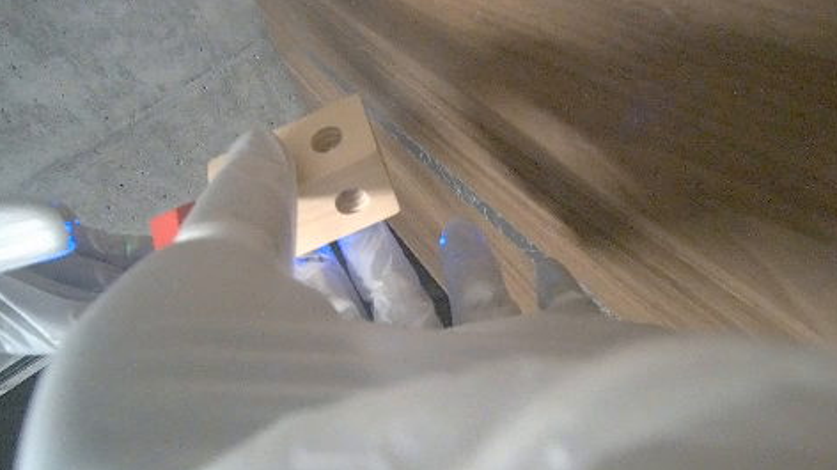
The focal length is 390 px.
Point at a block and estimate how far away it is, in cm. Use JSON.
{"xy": [332, 169], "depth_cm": 12.4}
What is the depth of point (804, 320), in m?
0.127
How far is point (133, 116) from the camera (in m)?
0.625
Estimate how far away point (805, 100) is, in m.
0.096
